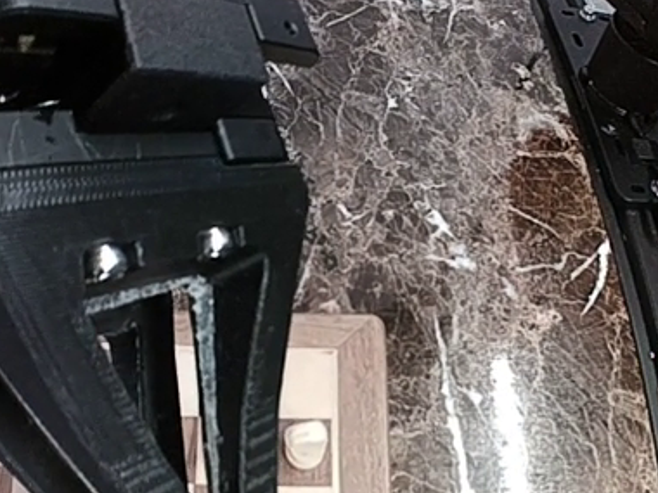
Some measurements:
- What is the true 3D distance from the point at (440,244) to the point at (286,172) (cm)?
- 23.9 cm
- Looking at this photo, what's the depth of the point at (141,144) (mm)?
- 86 mm
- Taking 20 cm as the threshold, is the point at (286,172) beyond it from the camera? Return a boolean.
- False
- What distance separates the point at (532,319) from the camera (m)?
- 0.313 m
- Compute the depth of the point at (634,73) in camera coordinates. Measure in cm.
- 34.9 cm
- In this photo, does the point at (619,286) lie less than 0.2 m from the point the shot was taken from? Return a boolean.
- False
